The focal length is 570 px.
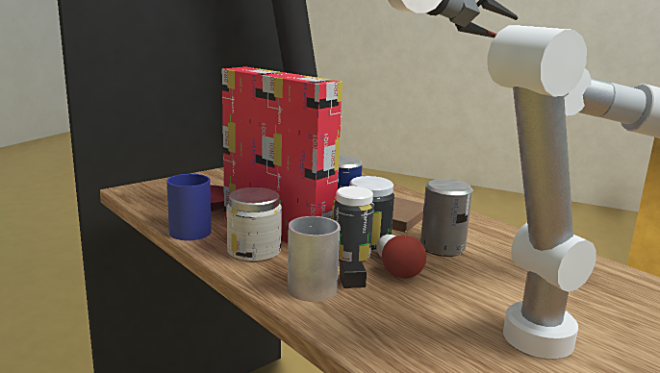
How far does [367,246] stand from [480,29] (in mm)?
707

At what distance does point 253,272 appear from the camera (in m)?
0.839

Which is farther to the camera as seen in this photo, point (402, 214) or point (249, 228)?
point (402, 214)

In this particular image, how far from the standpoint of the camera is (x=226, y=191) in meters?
1.016

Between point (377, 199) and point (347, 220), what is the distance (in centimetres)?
7.5

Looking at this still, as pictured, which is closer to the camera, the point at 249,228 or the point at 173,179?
the point at 249,228

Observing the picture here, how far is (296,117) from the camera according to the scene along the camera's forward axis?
867mm

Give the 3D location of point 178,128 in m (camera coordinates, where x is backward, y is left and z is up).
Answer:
(-1.349, 0.360, 0.138)

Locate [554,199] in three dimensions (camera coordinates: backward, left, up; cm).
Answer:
(-60.4, -23.6, -1.4)

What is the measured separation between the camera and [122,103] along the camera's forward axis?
4.080 feet

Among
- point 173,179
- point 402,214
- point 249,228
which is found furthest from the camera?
point 402,214

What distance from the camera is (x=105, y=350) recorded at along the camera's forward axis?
1377 millimetres

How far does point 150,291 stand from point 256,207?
0.707m

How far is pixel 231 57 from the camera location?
4.568 feet

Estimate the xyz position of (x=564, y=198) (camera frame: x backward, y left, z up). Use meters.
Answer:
(-0.606, -0.247, -0.013)

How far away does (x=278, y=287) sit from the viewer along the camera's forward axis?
31.44 inches

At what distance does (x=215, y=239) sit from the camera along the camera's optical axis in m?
0.944

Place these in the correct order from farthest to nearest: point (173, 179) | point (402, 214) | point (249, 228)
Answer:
1. point (402, 214)
2. point (173, 179)
3. point (249, 228)

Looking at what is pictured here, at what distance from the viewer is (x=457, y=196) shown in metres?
0.884

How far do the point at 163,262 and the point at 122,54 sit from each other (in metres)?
0.517

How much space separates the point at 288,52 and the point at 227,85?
319 millimetres

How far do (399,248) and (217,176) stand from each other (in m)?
0.584
